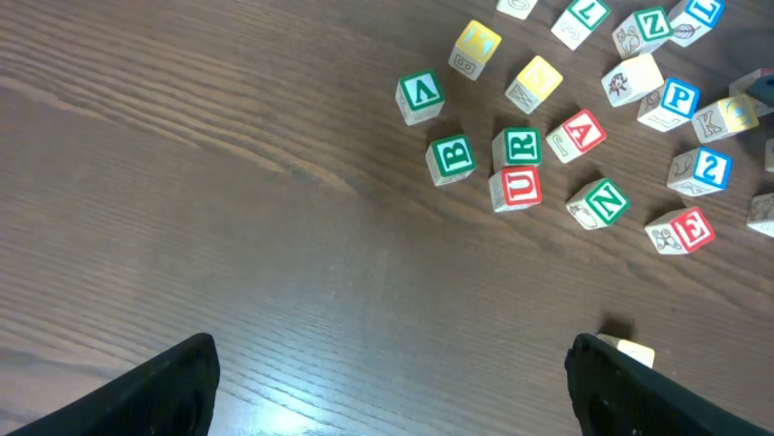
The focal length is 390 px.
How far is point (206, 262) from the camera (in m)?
0.31
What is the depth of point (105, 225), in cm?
31.1
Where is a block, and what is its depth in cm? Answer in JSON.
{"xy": [538, 79], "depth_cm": 32.3}
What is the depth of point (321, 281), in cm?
31.7
